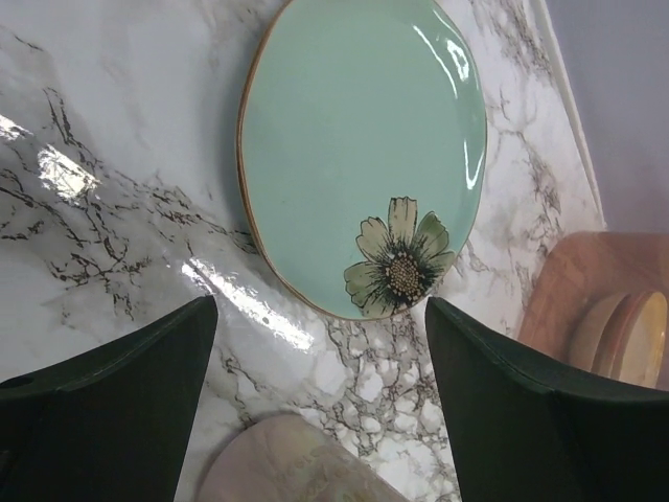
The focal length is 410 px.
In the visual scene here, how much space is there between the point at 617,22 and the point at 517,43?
9.5cm

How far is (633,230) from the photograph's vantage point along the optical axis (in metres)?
0.552

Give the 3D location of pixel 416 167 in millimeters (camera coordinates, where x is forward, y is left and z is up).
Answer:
(279, -54, 60)

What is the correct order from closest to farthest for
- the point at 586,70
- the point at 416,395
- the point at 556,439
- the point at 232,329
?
the point at 556,439 < the point at 232,329 < the point at 416,395 < the point at 586,70

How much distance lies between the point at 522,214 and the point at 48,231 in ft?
1.253

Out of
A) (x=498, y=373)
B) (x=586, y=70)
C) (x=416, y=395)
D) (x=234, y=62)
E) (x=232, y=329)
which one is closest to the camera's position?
(x=498, y=373)

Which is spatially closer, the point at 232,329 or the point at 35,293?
the point at 35,293

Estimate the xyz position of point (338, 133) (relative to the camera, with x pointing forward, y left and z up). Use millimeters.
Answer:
(233, 0, 70)

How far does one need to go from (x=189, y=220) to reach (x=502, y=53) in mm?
292

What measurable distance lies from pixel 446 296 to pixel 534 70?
22.5 cm

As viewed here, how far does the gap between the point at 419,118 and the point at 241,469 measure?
0.770 feet

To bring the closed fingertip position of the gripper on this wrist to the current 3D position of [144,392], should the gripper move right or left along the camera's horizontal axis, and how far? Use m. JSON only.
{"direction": "left", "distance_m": 0.039}

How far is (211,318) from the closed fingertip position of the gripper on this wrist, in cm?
4.0

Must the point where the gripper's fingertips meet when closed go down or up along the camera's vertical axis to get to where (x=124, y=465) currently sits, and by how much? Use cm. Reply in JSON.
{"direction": "down", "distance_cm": 2.7}

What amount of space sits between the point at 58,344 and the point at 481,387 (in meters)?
0.169

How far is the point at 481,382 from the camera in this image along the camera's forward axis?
9.4 cm

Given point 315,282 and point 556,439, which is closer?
point 556,439

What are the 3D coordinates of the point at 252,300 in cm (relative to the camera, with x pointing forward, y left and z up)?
(22.6, 4.7, -2.5)

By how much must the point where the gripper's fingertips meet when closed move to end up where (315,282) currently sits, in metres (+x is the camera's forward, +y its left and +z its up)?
(0.081, 0.006, 0.004)

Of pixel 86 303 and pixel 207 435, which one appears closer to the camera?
pixel 86 303

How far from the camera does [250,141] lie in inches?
7.52

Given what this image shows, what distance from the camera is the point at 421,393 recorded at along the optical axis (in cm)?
34.1

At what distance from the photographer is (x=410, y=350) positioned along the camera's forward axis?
0.322 m

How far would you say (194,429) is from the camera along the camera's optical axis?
0.216 metres

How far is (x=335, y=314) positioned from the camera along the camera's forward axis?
9.18 inches

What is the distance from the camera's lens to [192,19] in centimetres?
18.3

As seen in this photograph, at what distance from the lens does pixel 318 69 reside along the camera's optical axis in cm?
21.5
